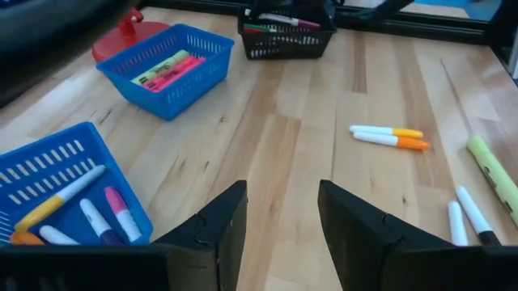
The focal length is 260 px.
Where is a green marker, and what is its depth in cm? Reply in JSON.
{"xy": [180, 56], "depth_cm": 41.0}
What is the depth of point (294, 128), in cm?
33.7
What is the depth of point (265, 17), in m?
0.46
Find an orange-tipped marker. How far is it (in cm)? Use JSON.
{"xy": [403, 142], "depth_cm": 31.2}
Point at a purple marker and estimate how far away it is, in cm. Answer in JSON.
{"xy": [105, 233], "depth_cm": 22.9}
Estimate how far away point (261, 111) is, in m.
0.36
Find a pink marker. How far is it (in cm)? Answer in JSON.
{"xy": [116, 201], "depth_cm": 24.8}
